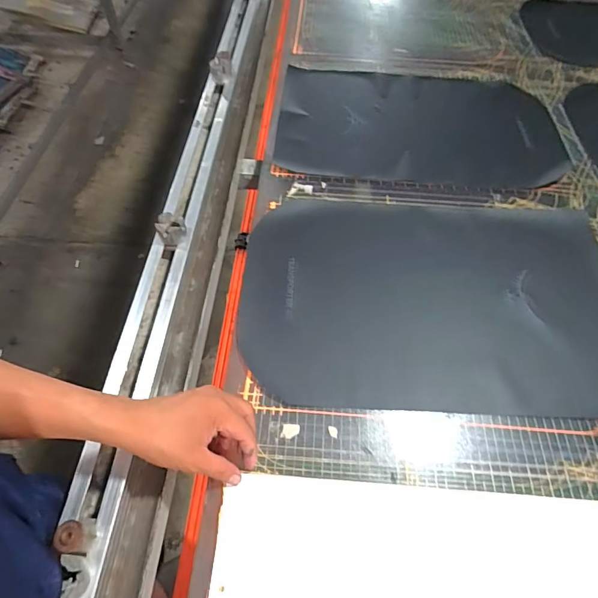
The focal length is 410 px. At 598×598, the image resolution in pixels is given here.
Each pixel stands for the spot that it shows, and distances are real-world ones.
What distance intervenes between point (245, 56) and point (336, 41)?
20.7cm

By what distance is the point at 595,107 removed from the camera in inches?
30.92

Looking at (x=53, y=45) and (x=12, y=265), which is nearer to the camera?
(x=12, y=265)

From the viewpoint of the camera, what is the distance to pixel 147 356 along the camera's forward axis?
492 mm

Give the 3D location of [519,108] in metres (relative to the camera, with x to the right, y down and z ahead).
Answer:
(0.415, -0.359, 0.778)

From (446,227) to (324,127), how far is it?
0.32 m

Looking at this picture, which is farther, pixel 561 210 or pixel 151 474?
pixel 561 210

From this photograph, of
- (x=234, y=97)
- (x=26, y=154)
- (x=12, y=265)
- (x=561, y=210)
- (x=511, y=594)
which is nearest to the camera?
(x=511, y=594)

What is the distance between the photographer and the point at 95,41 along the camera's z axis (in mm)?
2192

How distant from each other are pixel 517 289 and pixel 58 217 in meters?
1.70

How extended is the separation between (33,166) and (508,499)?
6.644 ft

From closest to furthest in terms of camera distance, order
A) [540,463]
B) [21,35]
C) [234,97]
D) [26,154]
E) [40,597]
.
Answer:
[40,597] < [540,463] < [234,97] < [26,154] < [21,35]

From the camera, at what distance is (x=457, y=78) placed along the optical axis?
33.48 inches

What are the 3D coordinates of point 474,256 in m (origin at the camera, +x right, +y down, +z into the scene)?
(0.243, -0.059, 0.572)

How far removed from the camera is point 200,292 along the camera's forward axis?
54.8 centimetres

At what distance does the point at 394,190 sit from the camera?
0.67m

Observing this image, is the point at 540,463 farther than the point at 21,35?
No

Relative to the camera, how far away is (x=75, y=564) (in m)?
0.35

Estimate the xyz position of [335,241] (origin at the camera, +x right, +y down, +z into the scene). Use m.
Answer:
(0.051, -0.082, 0.582)

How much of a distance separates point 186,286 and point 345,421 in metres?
0.27

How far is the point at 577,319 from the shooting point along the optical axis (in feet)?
1.74

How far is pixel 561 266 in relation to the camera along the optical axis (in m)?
0.57

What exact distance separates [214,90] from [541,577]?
854mm
